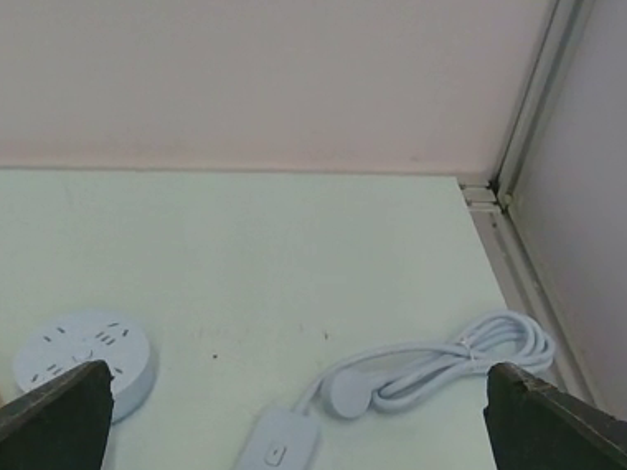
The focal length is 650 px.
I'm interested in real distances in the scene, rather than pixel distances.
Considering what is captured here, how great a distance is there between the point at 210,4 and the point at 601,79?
1.188ft

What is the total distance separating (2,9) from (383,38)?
35.8 centimetres

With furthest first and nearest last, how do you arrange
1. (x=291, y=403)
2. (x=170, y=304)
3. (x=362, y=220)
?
1. (x=362, y=220)
2. (x=170, y=304)
3. (x=291, y=403)

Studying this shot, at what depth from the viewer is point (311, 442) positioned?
435 millimetres

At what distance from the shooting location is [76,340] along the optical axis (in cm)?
47.9

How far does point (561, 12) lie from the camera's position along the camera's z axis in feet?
2.087

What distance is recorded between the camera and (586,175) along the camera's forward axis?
2.001 ft

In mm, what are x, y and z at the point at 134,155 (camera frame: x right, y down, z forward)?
(-197, -86, 717)

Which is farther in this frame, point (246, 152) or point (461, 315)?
point (246, 152)

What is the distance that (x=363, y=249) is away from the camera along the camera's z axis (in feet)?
2.064

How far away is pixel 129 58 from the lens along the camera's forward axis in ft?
2.121

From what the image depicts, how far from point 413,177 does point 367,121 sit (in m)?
0.081

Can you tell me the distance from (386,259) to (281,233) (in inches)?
4.19

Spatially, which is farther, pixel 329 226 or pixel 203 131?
pixel 203 131

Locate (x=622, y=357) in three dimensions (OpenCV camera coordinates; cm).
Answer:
(26.0, 10.3, 53.7)

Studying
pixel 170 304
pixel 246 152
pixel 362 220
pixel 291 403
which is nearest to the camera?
pixel 291 403

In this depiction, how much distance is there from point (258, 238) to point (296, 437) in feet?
0.790

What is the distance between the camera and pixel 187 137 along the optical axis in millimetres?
709

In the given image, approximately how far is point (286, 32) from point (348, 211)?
185mm

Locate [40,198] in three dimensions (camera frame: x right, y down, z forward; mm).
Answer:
(-275, -36, 649)

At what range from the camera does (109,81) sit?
660mm

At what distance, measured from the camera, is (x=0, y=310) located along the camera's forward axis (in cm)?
53.5

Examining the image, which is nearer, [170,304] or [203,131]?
[170,304]
